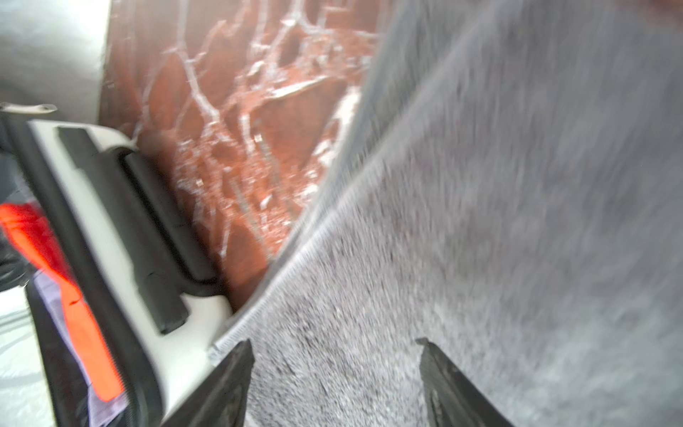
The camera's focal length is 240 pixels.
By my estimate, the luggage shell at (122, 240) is 205 millimeters from the camera.
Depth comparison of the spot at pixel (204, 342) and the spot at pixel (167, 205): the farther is the spot at pixel (167, 205).
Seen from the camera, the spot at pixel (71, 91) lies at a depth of 365 millimeters.
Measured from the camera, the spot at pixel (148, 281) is 196 millimeters away.
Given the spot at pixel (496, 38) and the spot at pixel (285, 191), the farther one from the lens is the spot at pixel (285, 191).
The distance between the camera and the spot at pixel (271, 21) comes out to 170 millimeters.
